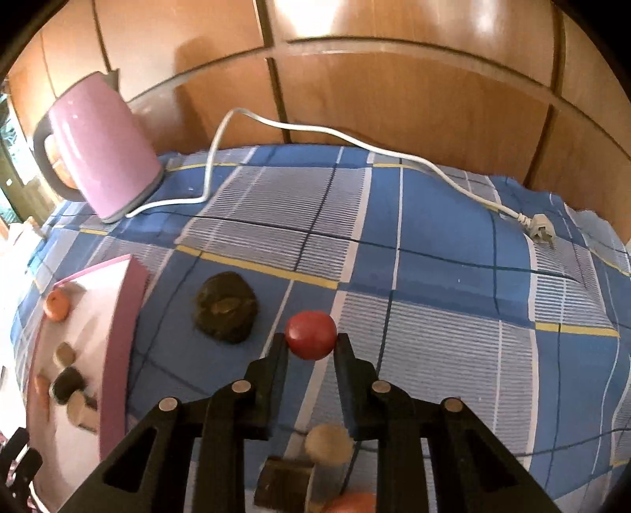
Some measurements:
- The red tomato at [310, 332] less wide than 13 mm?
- no
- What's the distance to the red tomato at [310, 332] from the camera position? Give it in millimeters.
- ~108 mm
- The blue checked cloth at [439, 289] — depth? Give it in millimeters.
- ~173 mm
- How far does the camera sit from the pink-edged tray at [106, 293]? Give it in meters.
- ~0.199 m
